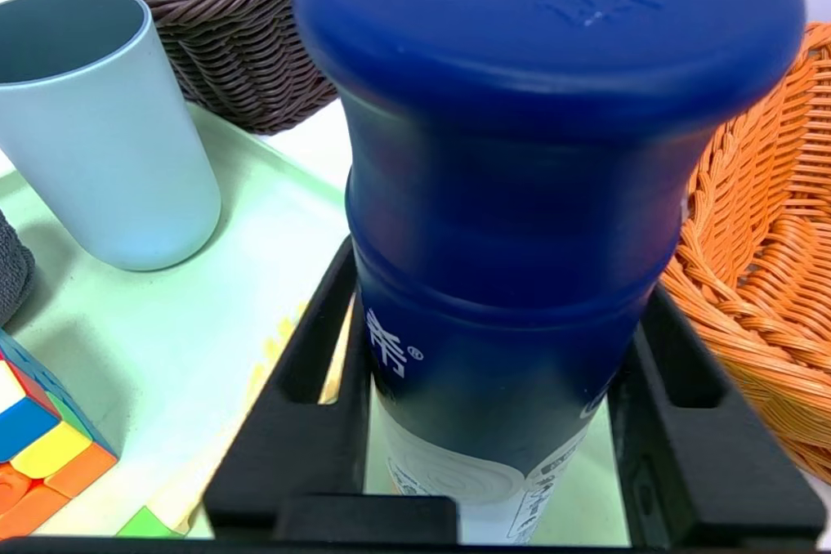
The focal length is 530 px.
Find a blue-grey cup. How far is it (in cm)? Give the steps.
Location: (46, 56)
Edge pixels: (26, 179), (167, 61)
Size in the image = √((167 − 26)² + (179 − 61)²) = 184 px
Actual size ≈ 7.2 cm
Depth = focal length × actual size ÷ size in the image = 530 × 7.2 ÷ 184 = 20.7 cm
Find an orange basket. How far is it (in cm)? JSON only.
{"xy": [809, 274], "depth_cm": 24.6}
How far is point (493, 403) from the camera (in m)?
0.09
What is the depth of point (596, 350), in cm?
8.5
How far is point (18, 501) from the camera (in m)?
0.17
